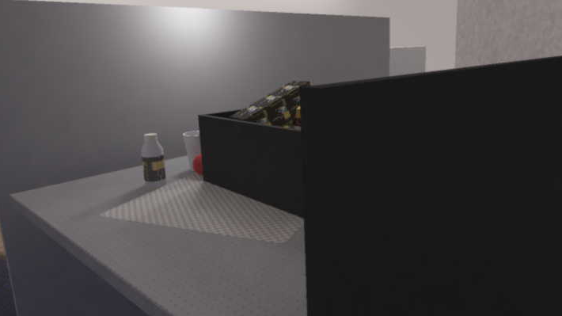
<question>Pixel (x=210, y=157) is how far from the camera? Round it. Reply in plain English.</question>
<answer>The camera depth at pixel (x=210, y=157) is 108 cm.</answer>
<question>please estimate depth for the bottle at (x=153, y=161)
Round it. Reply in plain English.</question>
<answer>In camera coordinates, the bottle at (x=153, y=161) has a depth of 108 cm.</answer>
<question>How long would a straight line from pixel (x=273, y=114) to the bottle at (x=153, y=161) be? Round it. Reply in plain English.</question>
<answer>distance from pixel (x=273, y=114) to the bottle at (x=153, y=161) is roughly 32 cm</answer>
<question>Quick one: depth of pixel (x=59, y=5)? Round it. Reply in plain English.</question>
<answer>Pixel (x=59, y=5) sits 120 cm from the camera.</answer>
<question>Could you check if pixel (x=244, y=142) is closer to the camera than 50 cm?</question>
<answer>no</answer>
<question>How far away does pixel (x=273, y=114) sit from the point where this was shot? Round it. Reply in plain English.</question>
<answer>The camera sees pixel (x=273, y=114) at a depth of 102 cm.</answer>
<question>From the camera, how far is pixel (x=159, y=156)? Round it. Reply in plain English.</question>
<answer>The camera's distance to pixel (x=159, y=156) comes out to 109 cm.</answer>
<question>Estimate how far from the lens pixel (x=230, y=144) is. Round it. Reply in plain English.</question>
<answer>Pixel (x=230, y=144) is at a depth of 100 cm.</answer>
